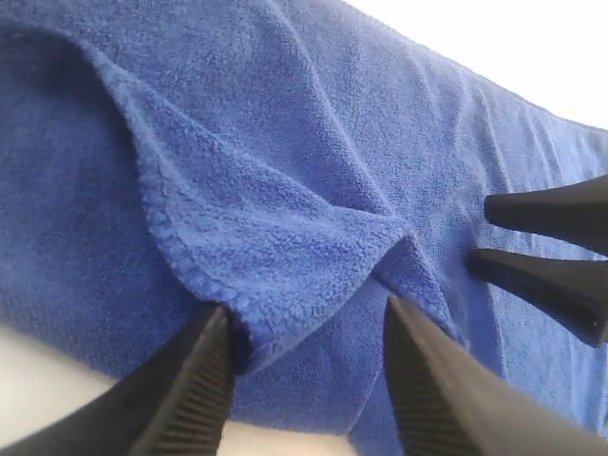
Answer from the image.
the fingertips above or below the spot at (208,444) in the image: above
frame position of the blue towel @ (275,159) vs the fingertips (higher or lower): higher
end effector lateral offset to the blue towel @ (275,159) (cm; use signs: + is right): -1.2
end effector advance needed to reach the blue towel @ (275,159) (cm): 7.0
